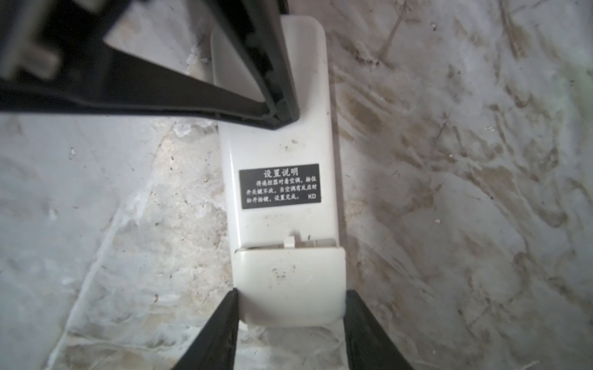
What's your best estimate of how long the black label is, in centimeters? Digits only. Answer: 3.6
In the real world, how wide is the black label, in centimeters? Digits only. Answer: 1.7
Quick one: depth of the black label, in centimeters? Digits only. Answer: 9.6
